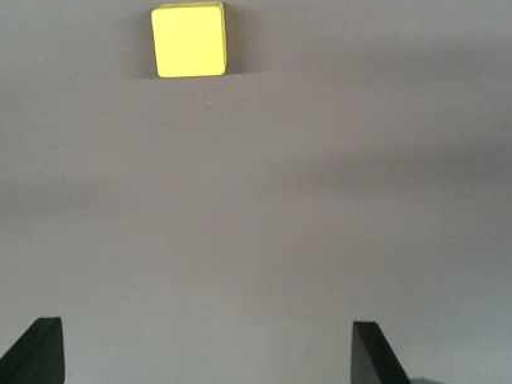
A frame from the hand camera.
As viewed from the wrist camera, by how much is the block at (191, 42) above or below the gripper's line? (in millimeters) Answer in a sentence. You need 117 millimetres up.
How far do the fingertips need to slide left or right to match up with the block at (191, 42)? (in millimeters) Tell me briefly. 26 millimetres to the left, approximately.
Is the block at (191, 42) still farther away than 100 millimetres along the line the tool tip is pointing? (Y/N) Y
